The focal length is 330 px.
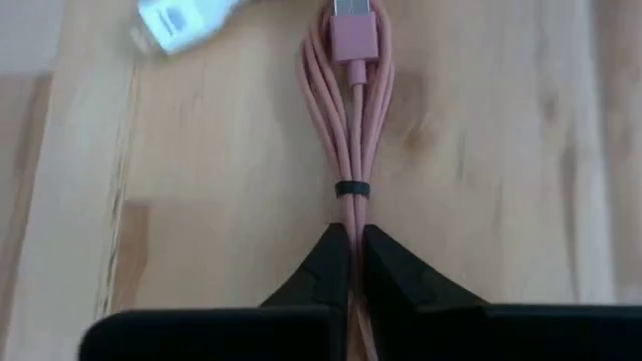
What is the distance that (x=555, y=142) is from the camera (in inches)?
4.14

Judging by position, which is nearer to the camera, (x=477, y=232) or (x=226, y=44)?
(x=477, y=232)

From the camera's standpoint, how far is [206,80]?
124 millimetres

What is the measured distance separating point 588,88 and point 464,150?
1.77 inches

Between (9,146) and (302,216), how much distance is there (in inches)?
4.85

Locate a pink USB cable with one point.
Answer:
(349, 119)

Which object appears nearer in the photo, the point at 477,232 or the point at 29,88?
the point at 477,232

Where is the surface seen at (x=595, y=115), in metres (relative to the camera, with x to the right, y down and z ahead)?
(0.087, -0.021, 0.105)

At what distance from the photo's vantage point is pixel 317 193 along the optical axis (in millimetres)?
114

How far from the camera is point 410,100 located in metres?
0.12

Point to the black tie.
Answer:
(350, 189)

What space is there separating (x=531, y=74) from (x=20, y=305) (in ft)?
0.66

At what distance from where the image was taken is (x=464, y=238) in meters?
0.10

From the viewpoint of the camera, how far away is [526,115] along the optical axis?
0.11 m

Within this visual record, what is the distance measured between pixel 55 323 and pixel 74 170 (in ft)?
0.18

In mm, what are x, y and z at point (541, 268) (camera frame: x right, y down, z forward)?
(66, 27, 100)

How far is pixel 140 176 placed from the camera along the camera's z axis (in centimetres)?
12.1

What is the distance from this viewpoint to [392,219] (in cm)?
10.9
